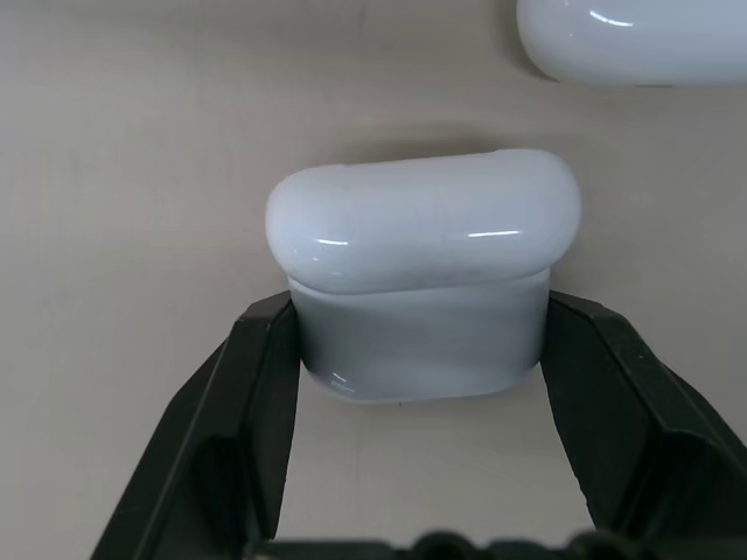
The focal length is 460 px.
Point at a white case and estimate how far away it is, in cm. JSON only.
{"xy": [423, 286], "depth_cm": 7.9}
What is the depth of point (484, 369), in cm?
9.0
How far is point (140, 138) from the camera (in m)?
0.093
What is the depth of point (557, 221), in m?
0.074
